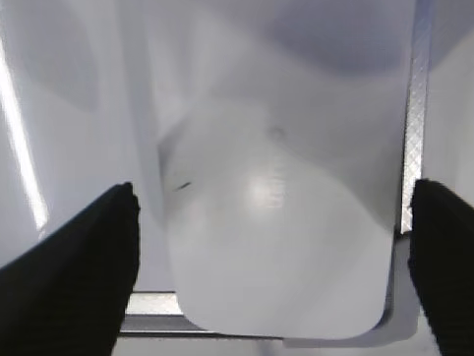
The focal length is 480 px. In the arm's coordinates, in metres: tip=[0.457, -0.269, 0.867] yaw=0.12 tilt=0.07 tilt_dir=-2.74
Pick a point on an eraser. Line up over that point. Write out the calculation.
Eraser: pixel (274, 89)
Where the gripper would land: (274, 177)
Offset right in the picture ≈ 0.000 m
Offset up in the picture ≈ 0.025 m
Picture right, in the arm's axes = (cos(yaw), sin(yaw)) = (cos(0.12), sin(0.12)) = (0.993, 0.120)
Picture up, in the arm's axes = (-sin(yaw), cos(yaw)) = (-0.120, 0.993)
Move = offset right × picture right + offset up × picture up = 0.000 × (0.993, 0.120) + 0.025 × (-0.120, 0.993) = (-0.003, 0.025) m
Goal = tip + move = (0.457, -0.269) + (-0.003, 0.025) = (0.454, -0.244) m
Distance to move = √((-0.003)² + 0.025²) = 0.025 m
Lined up to begin with (within 0.02 m)? 0.025 ≥ 0.02, so no
